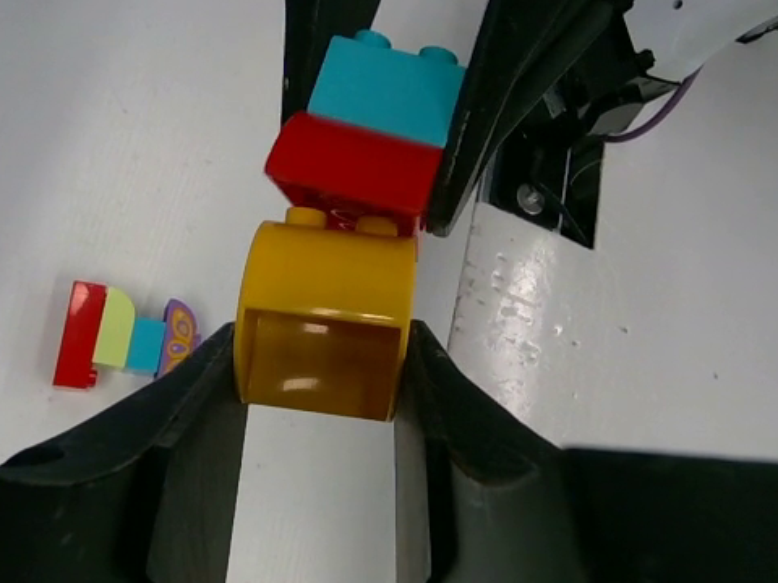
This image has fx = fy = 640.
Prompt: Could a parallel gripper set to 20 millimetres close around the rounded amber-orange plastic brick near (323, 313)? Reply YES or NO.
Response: NO

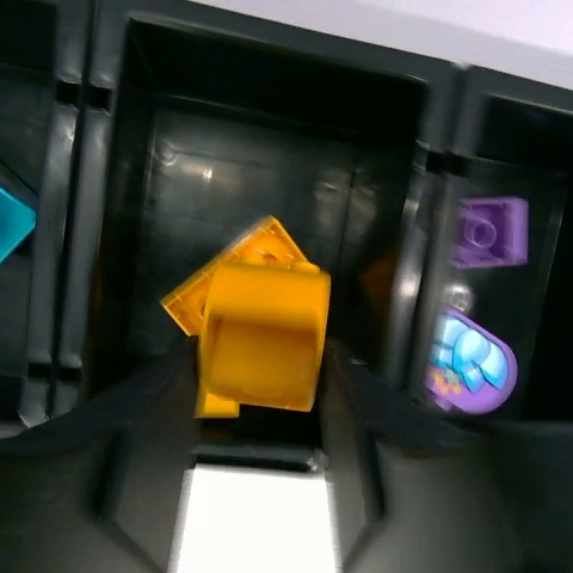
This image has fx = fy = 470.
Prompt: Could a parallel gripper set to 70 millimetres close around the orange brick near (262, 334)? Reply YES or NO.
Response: YES

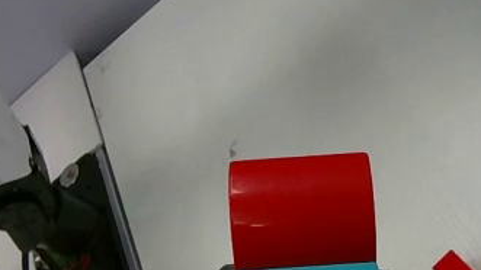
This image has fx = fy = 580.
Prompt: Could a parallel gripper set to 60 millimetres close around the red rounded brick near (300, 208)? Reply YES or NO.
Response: YES

